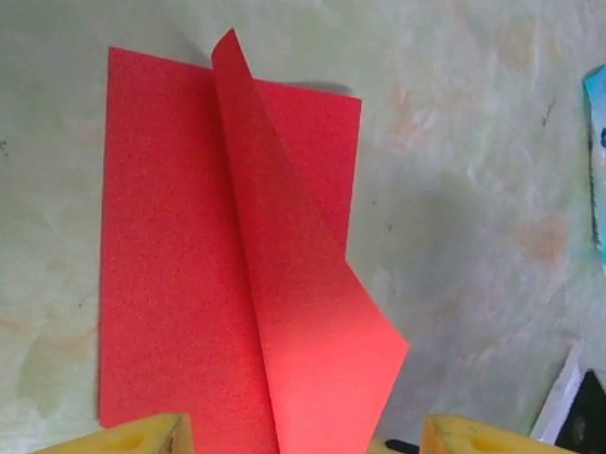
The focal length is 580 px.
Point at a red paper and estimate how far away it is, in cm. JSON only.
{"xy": [238, 322], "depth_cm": 18.8}
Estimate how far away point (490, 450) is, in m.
0.077
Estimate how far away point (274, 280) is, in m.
0.174
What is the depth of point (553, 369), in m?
0.425
